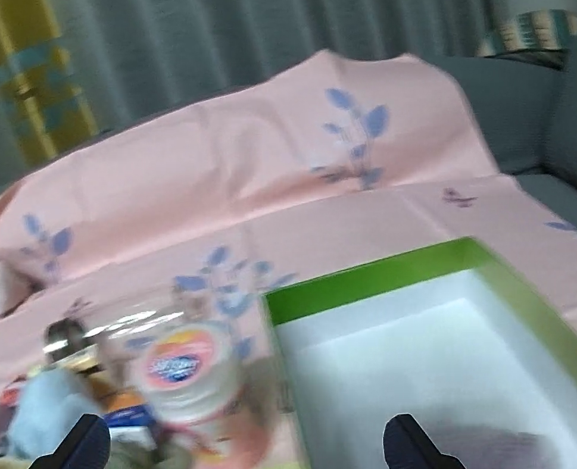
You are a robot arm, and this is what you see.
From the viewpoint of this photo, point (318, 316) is 30.2 cm away.
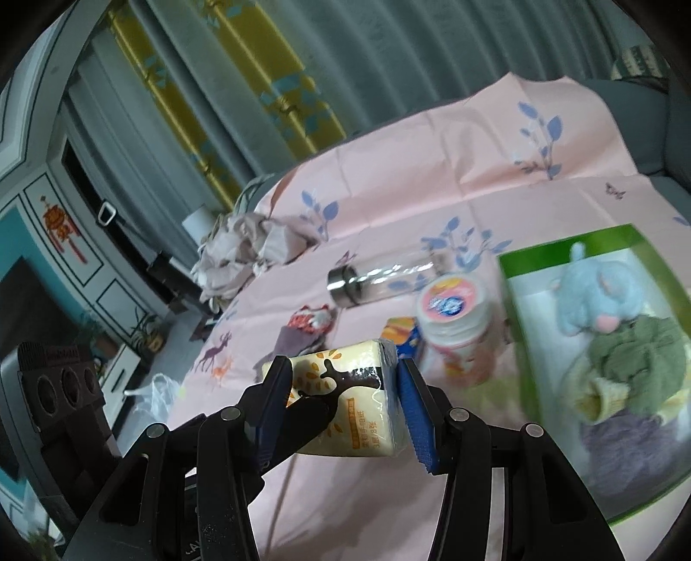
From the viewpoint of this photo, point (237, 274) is 67.6 cm away.
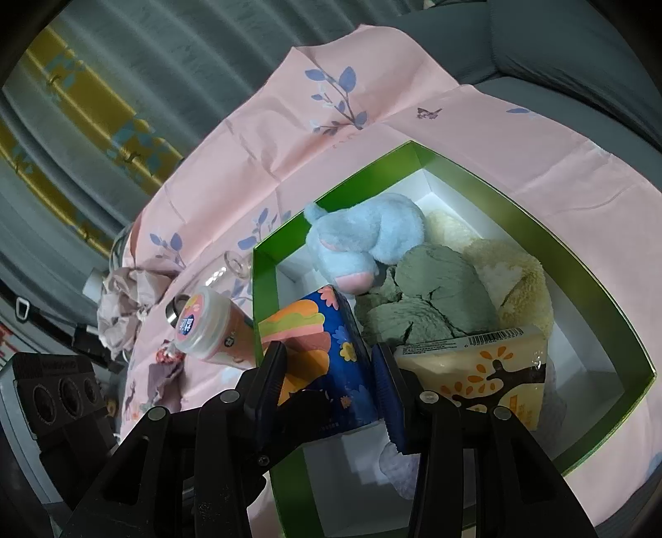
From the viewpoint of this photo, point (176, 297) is 37.9 cm away.
